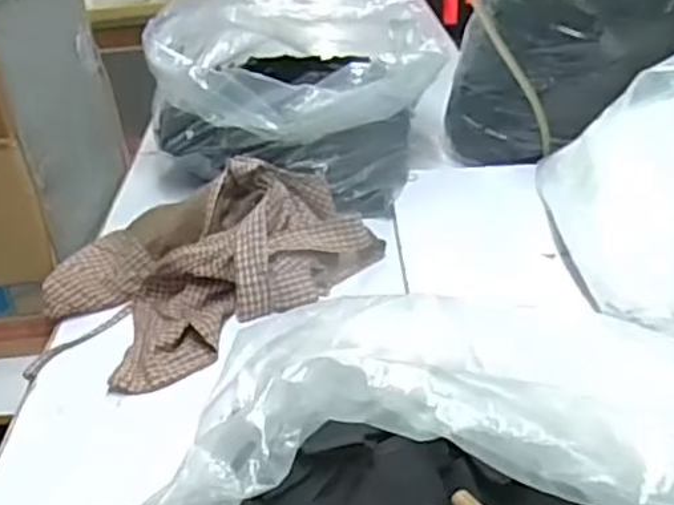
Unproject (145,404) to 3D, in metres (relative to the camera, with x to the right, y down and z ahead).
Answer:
(-0.181, 0.144, 0.727)

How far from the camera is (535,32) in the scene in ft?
3.232

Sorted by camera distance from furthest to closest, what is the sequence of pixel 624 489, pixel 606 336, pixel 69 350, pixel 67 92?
1. pixel 67 92
2. pixel 69 350
3. pixel 606 336
4. pixel 624 489

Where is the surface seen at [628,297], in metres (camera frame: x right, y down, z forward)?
(0.273, 0.042, 0.737)

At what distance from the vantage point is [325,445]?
0.597 m

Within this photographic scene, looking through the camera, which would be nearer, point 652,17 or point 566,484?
point 566,484

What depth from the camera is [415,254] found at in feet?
2.940

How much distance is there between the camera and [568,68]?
980mm

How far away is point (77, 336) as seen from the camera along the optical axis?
82.1 cm

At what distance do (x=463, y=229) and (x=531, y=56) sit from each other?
0.248 m

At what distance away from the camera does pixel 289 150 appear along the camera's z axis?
1.019 metres

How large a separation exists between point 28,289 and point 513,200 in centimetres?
59.6

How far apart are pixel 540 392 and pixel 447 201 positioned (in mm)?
517

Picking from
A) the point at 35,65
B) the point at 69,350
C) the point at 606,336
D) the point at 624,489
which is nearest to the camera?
the point at 624,489

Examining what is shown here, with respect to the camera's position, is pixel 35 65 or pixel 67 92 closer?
pixel 35 65

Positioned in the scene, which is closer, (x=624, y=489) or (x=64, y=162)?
(x=624, y=489)

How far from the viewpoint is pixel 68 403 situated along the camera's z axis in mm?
721

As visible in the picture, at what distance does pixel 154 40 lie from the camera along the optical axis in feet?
3.533

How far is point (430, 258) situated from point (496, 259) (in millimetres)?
73

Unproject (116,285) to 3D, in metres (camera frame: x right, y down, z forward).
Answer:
(-0.250, 0.037, 0.873)

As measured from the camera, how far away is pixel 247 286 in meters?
0.820

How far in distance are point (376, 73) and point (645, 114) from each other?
36.5cm

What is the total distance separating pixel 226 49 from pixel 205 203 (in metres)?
0.355
